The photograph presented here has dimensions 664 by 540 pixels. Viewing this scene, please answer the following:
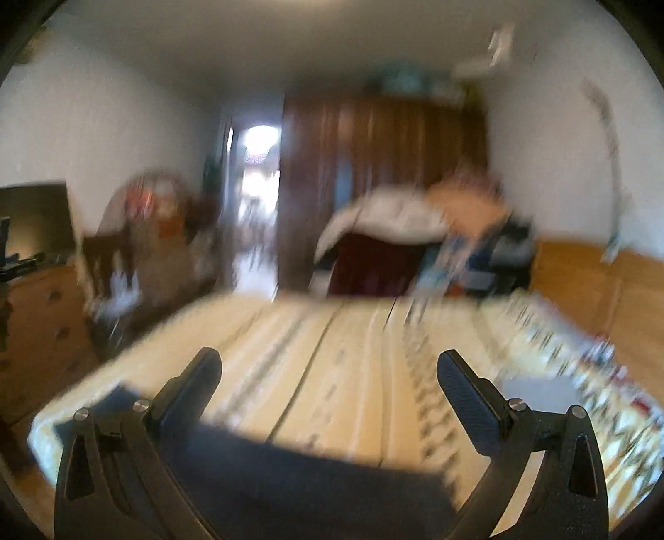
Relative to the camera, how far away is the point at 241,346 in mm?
833

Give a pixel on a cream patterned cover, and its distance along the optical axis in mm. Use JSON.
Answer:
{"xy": [353, 366], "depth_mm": 777}

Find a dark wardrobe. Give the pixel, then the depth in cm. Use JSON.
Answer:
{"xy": [382, 175], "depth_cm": 198.5}

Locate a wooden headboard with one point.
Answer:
[589, 290]

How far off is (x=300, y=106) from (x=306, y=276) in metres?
1.637

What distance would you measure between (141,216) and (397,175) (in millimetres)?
2055

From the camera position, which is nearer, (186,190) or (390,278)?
(390,278)

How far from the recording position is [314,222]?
2.112 m

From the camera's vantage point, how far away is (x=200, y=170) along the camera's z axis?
2.363 m

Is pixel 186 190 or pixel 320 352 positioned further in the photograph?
pixel 186 190

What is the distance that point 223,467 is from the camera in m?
0.336

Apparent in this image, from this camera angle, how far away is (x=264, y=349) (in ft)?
2.745

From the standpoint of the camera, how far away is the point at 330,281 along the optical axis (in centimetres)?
165.5

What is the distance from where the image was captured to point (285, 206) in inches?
84.40

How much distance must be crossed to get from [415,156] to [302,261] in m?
1.328

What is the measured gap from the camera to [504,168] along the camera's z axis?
5.107 ft

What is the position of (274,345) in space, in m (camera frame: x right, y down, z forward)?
(-0.201, 0.237, 0.867)

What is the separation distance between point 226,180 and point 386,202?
1991mm

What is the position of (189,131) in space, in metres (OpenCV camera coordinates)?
(-1.510, -1.566, 2.090)
